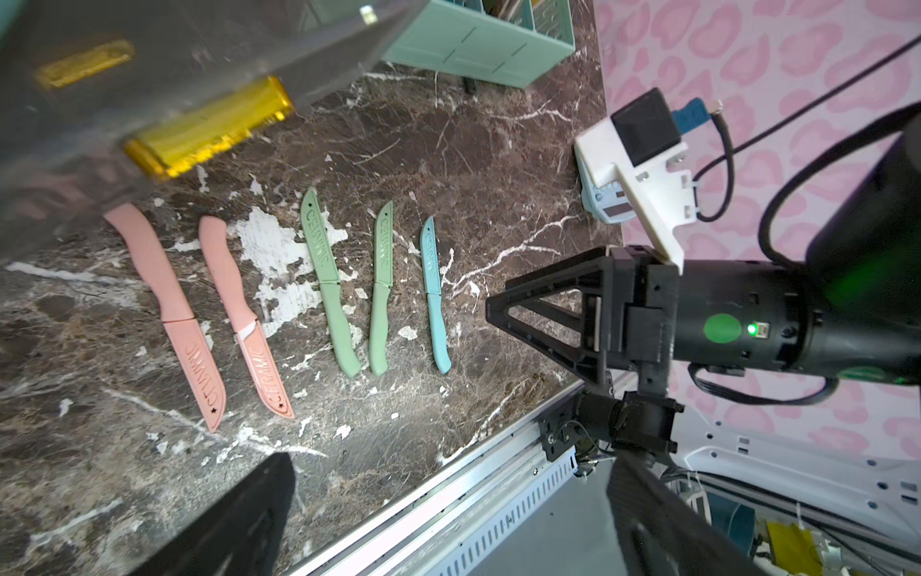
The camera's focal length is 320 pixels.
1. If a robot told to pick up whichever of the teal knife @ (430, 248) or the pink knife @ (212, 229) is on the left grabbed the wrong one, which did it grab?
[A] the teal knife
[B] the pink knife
A
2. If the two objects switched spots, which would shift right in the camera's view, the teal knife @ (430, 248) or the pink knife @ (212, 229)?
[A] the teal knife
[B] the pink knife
B
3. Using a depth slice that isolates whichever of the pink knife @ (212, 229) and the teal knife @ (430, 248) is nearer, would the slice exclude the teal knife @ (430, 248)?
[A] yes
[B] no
A
